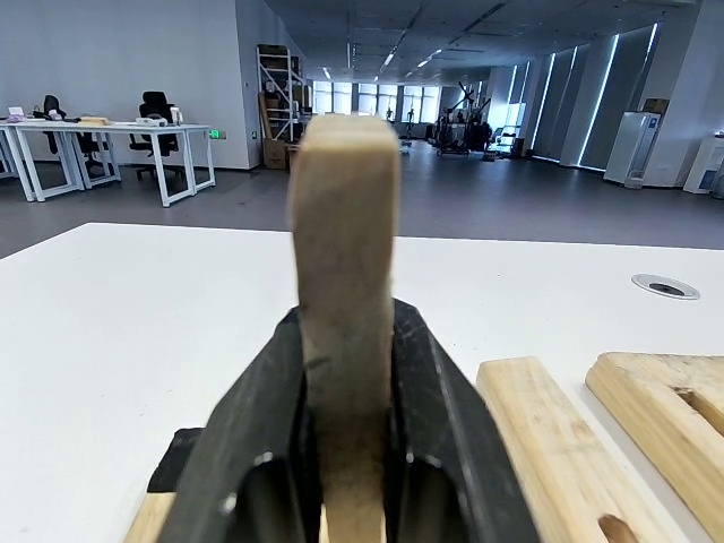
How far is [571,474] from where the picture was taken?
135 mm

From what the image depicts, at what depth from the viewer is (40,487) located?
140 millimetres

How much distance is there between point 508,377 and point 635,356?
0.070 metres

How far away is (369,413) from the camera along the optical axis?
0.198 feet

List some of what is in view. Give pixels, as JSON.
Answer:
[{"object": "short wooden crossbar", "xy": [345, 260]}]

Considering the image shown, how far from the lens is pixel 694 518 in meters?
0.136

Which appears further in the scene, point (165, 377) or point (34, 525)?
point (165, 377)

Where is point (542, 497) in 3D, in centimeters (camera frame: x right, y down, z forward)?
(6.7, 7.7, 12.7)

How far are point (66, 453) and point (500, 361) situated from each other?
216 mm

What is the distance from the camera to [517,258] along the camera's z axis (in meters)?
0.364

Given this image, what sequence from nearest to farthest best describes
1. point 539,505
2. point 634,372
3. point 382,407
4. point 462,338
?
point 382,407, point 539,505, point 634,372, point 462,338

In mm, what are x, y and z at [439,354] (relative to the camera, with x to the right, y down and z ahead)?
(15, 13, 67)

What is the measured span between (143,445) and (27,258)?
283 millimetres

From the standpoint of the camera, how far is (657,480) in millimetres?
151

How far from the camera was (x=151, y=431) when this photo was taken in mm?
166

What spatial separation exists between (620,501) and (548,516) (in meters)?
0.032

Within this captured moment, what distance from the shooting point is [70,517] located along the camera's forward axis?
0.130 m

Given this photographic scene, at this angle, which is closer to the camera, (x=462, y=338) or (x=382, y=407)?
(x=382, y=407)
